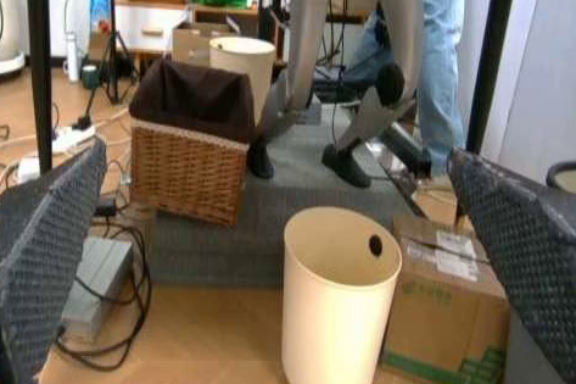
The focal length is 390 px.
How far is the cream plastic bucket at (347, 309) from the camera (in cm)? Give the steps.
Real size ≈ 20.2 cm
Opposite edges: (283, 307), (390, 311)
Apparent size = √((390 - 283)² + (311 - 307)²) = 107 px
Distance = focal length · real size / apparent size = 390 · 20.2 / 107 = 73.6 cm
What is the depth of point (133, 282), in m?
1.055
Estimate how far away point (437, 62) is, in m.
1.568
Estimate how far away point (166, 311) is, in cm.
99.0
